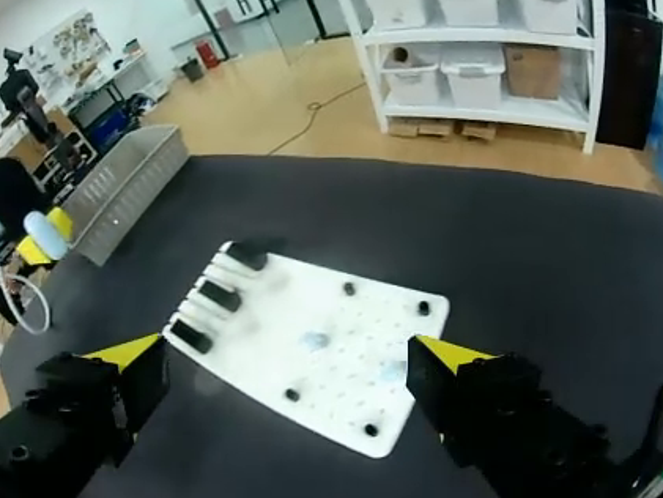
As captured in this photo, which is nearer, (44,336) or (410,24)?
(44,336)

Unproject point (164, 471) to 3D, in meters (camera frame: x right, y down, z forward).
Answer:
(-0.170, 0.247, 0.266)

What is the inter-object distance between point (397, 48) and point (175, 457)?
1.59 m

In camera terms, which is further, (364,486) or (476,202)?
(476,202)

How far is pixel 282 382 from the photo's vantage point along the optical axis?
0.982 ft

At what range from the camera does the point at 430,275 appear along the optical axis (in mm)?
329

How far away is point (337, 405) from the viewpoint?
0.893 ft

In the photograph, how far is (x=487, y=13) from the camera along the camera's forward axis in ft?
3.29

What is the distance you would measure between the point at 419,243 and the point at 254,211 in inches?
9.61

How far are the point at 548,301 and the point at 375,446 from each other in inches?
8.02

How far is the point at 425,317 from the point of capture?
0.978 feet

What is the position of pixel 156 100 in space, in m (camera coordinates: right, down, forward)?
(-2.258, -1.928, 3.598)

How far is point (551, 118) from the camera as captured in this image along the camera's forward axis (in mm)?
1242

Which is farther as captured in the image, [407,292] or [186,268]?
[186,268]

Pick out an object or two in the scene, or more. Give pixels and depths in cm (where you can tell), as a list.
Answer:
- board (361, 379): 28.2 cm
- grey bin (125, 180)

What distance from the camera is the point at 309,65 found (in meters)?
2.77

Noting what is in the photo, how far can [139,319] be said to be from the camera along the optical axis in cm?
41.1

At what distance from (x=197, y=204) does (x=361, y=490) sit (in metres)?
0.49
